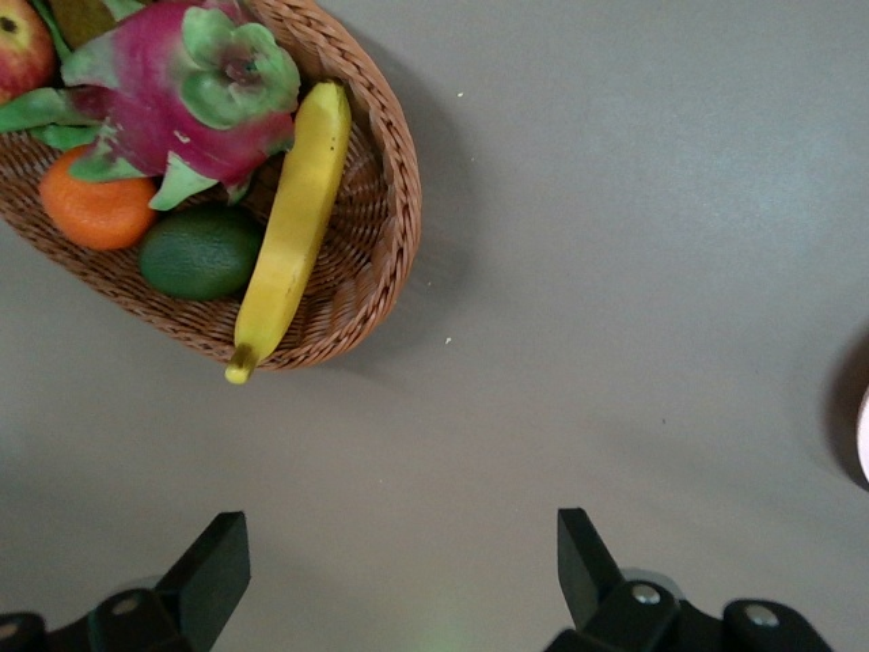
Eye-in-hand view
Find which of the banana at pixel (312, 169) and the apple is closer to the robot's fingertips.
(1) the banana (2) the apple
1
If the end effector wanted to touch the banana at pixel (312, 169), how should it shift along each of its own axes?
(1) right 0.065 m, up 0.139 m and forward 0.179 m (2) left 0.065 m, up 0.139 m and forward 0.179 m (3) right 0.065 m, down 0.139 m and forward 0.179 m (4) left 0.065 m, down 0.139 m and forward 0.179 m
2
